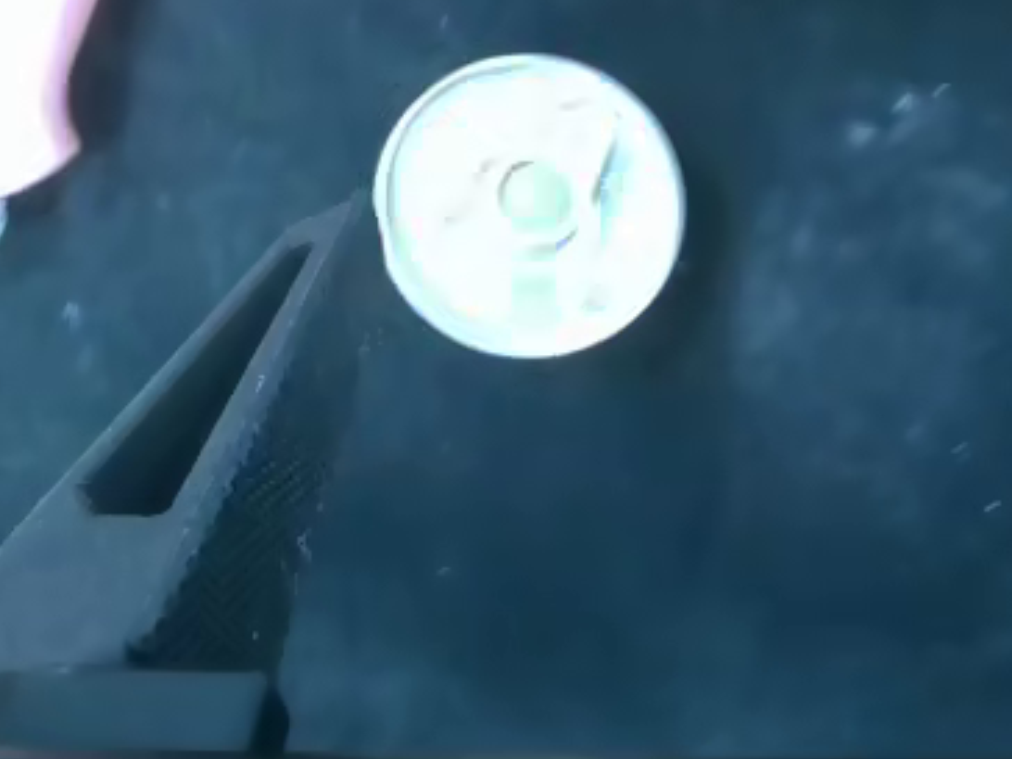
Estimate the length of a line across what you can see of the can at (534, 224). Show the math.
Actual span ≈ 6.6 cm
Edges: (500, 56), (560, 353)
Span in pixels = √((560 - 500)² + (353 - 56)²) = 303 px
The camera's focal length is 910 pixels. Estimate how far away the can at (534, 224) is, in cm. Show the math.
Depth = focal length · actual span / span in pixels = 910 · 6.6 / 303 = 19.8 cm
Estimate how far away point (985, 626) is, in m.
0.253
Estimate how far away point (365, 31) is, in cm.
22.2
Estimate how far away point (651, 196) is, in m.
0.194
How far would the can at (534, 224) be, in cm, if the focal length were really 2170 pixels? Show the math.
Depth = focal length · actual span / span in pixels = 2170 · 6.6 / 303 = 47.3 cm
